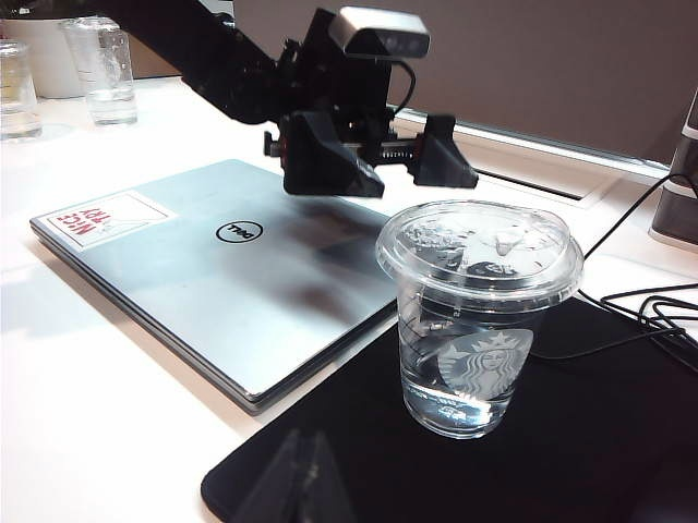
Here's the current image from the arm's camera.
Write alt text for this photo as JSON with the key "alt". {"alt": "A robot gripper above a closed Dell laptop, beside a clear Starbucks cup on a black mat"}
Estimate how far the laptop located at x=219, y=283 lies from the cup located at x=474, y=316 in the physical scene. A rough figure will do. Looks like 21 cm.
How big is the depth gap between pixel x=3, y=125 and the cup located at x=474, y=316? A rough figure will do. My estimate is 46 cm.
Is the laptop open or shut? It is shut.
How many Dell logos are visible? There is one Dell logo visible.
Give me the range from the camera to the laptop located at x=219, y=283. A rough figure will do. Somewhere near 36 cm.
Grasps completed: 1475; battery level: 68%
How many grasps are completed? 1475 grasps
